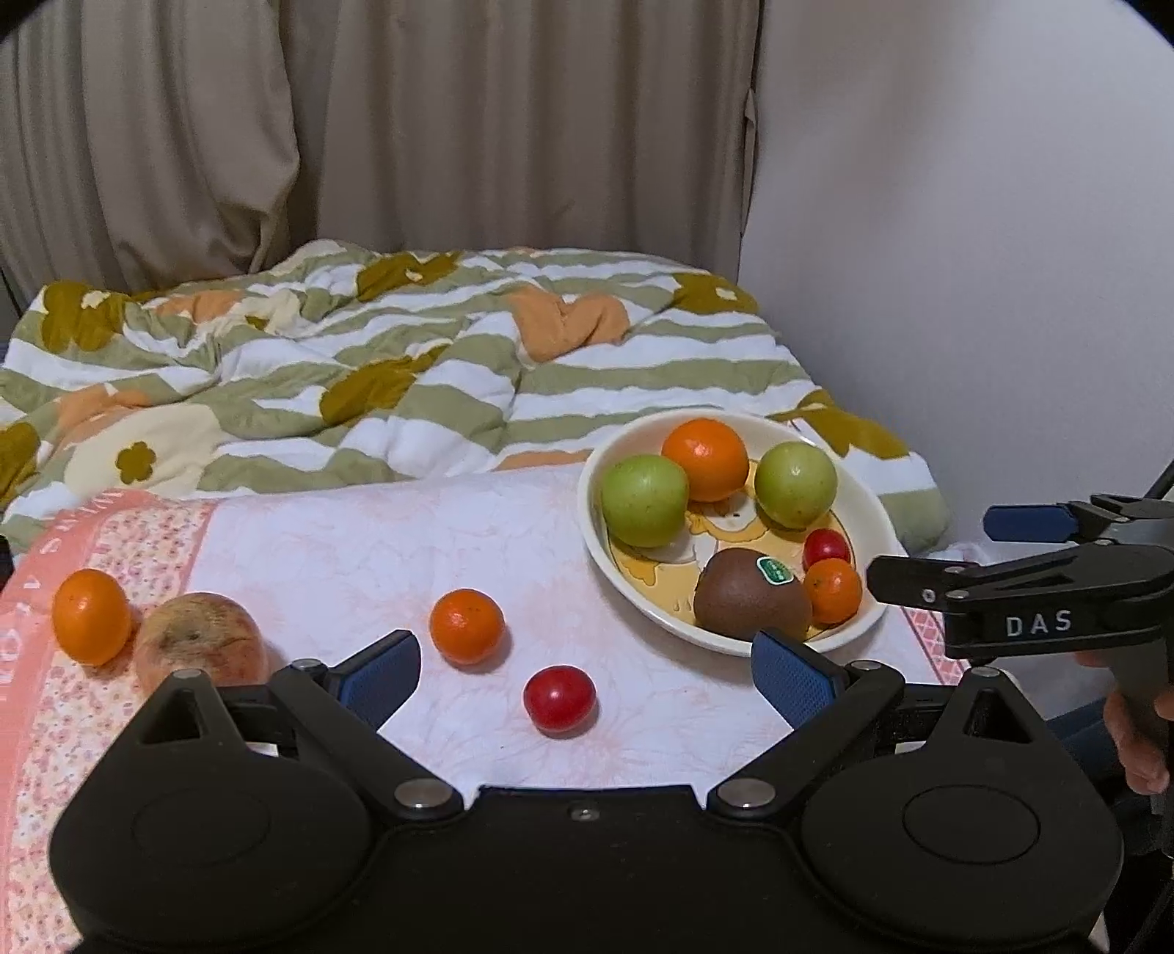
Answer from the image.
Q1. With x set to the reddish apple's center column, would img[:, :x] contain the tomato near (559,698)'s center?
A) yes
B) no
A1. B

Q2. When pixel columns are numbered from the left, which object has the smaller column index, the reddish apple or the tomato near (559,698)?
A) the reddish apple
B) the tomato
A2. A

Q3. Compared with the right side of the image, does the left side show more or less of the pink towel near (330,543)?
A) more
B) less
A3. A

Q4. If I add a logo on one half, which half keeps it off the part of the pink towel near (330,543), left or right?
A) left
B) right
A4. B

